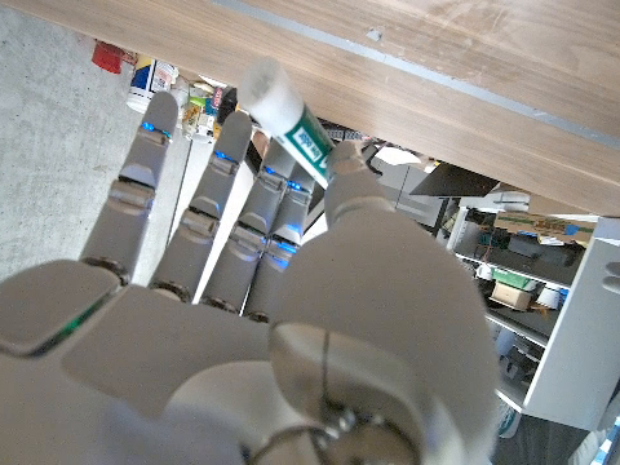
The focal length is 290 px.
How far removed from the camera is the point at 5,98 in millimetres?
535

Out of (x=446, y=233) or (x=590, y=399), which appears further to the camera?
(x=446, y=233)

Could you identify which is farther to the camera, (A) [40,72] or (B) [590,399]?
(B) [590,399]

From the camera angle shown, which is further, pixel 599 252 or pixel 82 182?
pixel 599 252

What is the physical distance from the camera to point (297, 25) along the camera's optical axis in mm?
322

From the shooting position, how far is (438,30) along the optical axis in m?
0.28

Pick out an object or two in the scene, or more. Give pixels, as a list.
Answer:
- green-banded marker (286, 113)

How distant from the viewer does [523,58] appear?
29.7 centimetres

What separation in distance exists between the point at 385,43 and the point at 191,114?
1.14 m

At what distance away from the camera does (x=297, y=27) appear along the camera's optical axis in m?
0.33

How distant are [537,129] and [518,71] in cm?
13.7

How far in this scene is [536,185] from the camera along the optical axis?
25.05 inches

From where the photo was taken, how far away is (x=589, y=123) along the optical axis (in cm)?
37.6

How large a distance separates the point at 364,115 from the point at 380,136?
0.295 feet

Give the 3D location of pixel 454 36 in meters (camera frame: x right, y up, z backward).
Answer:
(0.128, 0.165, -0.289)

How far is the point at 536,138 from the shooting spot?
445mm

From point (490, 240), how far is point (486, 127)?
6.700 ft

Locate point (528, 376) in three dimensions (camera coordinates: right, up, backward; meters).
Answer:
(1.262, -0.788, -1.890)
